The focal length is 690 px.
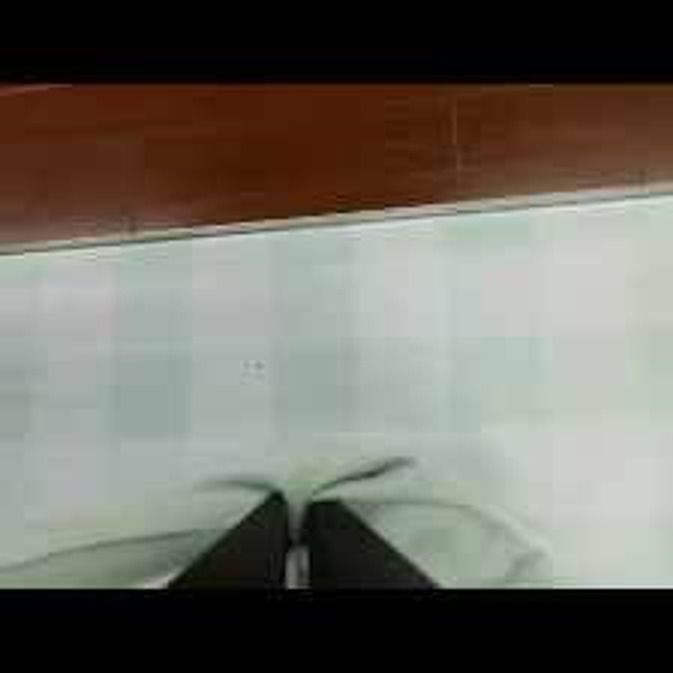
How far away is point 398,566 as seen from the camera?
0.142m

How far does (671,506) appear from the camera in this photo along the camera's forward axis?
0.277 metres

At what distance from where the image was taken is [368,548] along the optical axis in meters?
0.151
